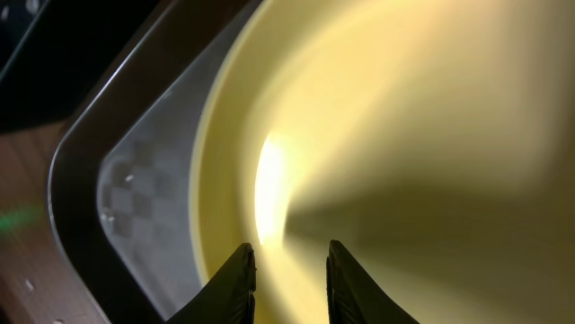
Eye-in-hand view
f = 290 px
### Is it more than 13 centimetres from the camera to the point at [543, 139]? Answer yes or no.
No

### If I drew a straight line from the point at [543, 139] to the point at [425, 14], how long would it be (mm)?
About 50 millimetres

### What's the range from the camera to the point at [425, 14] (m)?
About 0.085 metres

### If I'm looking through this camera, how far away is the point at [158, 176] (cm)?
About 12.6 centimetres

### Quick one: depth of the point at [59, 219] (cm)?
About 13.4 centimetres

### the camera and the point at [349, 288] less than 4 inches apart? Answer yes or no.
Yes

